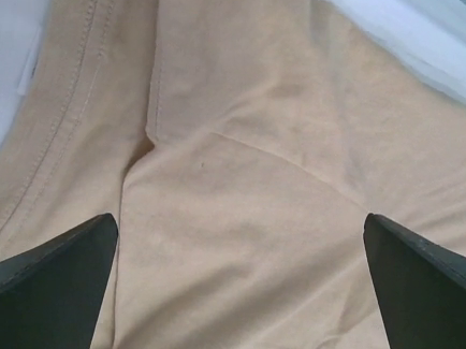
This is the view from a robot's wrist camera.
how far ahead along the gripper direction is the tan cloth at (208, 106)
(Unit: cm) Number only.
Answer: 7.5
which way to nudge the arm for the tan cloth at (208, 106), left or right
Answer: left
